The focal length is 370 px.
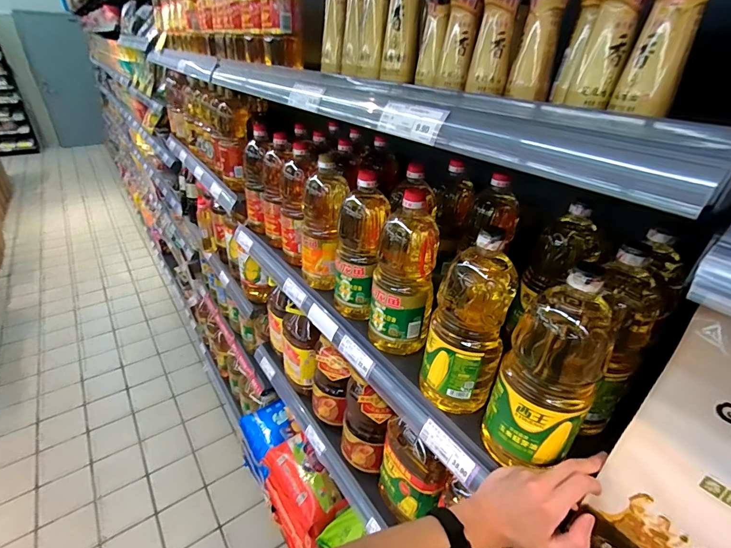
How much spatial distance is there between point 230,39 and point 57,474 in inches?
76.63

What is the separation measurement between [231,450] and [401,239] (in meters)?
1.678

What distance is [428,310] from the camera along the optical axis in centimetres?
64.0

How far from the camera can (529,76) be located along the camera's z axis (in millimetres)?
404

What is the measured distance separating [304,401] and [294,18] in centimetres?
97.5

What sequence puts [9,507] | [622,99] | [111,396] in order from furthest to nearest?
[111,396]
[9,507]
[622,99]

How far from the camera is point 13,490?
1.579m

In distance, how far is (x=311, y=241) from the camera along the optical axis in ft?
2.626

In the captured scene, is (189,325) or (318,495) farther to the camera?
(189,325)

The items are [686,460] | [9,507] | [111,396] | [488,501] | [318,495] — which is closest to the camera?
[686,460]

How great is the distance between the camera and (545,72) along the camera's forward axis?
1.314 feet

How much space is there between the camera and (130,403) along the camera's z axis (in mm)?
1979

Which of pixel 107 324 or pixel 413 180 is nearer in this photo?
pixel 413 180

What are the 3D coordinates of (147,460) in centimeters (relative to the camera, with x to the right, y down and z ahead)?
(-101.8, 86.9, 174.2)

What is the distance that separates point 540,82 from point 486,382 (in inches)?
15.60

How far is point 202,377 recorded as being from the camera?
7.049 ft

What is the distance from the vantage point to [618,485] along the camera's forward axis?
1.397 feet

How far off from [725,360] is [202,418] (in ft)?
6.843

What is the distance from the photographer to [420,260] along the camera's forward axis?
61.4 cm

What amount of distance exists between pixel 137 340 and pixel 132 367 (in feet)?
0.773

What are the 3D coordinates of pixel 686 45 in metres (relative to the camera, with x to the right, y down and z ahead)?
(0.254, -0.181, 0.298)

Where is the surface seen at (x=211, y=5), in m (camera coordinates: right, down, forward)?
(-0.405, -0.704, 0.980)

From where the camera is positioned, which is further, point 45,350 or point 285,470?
point 45,350
